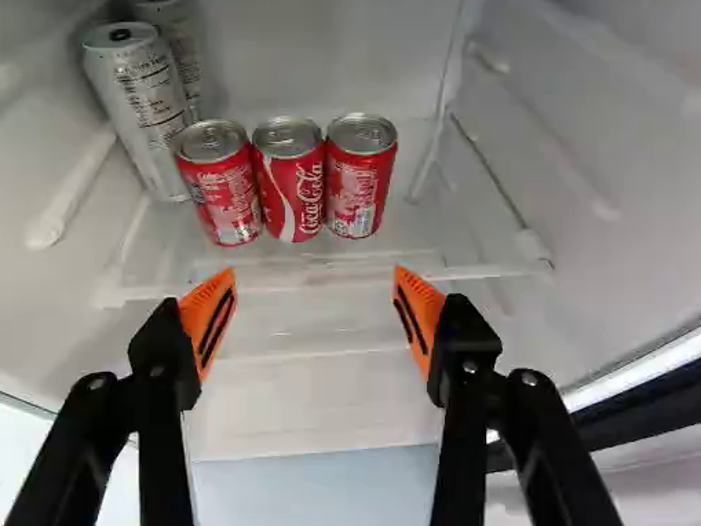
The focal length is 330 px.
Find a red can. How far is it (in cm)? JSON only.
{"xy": [288, 143], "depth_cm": 25.0}
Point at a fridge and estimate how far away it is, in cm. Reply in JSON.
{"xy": [539, 26], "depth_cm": 28.5}
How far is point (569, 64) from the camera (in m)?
0.255
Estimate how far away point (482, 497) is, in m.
0.081
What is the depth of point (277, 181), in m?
0.255
